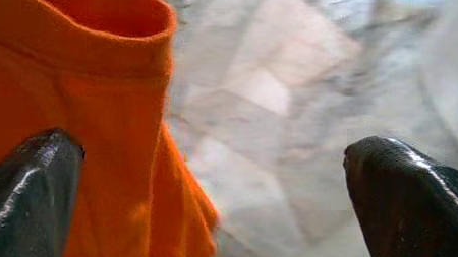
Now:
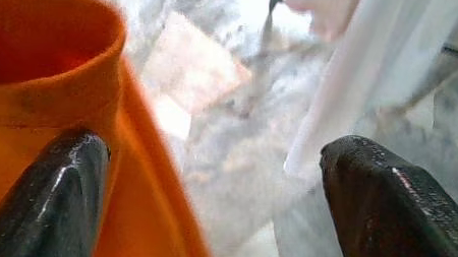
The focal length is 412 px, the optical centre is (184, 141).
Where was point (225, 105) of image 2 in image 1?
[328, 80]
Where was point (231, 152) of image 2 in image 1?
[334, 131]
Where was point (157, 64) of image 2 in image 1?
[255, 36]
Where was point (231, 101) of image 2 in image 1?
[335, 76]
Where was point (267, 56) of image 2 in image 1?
[377, 28]
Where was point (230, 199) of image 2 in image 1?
[330, 180]
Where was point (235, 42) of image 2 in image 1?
[341, 12]
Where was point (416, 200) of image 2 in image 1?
on the gripper
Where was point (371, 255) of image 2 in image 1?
on the gripper
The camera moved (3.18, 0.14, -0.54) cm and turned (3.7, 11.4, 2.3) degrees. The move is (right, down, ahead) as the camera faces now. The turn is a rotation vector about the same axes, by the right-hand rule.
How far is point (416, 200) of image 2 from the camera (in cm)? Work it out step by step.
In image 1: it moves with the camera, so can't triangulate
Depth: about 6.7 cm
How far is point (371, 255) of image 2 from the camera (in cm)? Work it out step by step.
In image 1: it moves with the camera, so can't triangulate
Depth: about 7.5 cm
